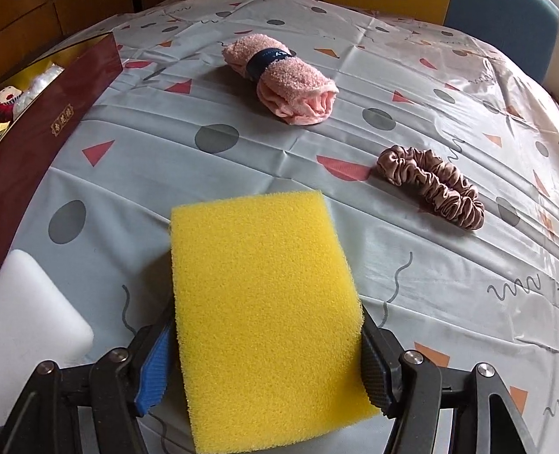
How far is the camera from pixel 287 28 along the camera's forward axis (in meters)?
0.34

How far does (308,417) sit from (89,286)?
0.397ft

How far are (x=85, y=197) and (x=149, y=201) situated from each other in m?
0.05

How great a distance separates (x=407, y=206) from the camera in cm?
16.2

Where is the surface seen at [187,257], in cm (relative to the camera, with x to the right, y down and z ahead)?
(-3.5, 1.2, 10.0)

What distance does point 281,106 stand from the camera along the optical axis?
0.18 m

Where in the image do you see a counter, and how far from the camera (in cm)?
(464, 298), 13.0 cm

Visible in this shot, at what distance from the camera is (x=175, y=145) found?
0.563 feet

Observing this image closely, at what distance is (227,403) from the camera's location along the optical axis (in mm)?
72

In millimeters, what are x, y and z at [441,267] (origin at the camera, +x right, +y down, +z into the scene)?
(98, 24, 140)

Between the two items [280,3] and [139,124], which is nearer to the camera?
[139,124]

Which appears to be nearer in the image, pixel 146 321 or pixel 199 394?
pixel 199 394

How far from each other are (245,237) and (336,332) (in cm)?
5.1

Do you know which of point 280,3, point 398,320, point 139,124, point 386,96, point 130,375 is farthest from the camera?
point 280,3

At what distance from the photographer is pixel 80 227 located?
0.13 m

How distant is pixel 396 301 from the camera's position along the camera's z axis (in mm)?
128

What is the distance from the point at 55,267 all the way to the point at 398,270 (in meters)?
0.20

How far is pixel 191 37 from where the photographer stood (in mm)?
297
